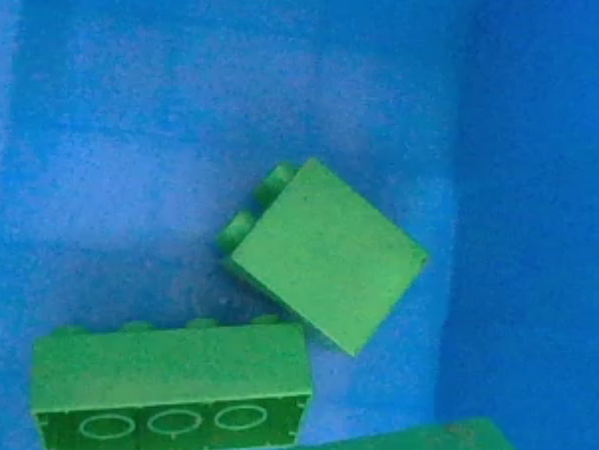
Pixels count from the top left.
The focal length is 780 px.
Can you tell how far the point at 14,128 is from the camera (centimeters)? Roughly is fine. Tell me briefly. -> Looking through the camera, the point at 14,128 is about 20 centimeters away.
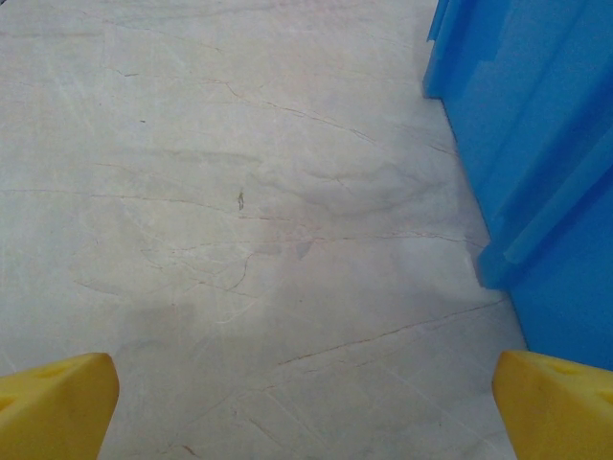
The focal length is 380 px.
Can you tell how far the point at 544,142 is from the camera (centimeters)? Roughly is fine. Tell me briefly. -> Looking through the camera, the point at 544,142 is about 12 centimeters away.
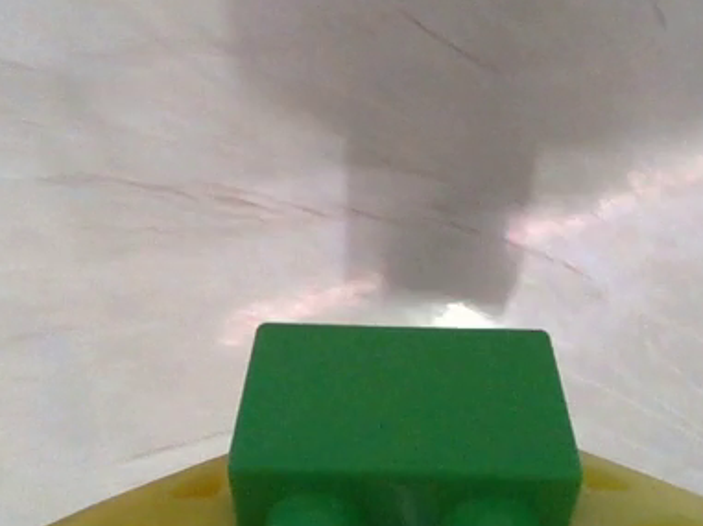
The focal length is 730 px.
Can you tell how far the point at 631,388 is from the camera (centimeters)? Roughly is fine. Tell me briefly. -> Looking through the camera, the point at 631,388 is about 14 centimeters away.
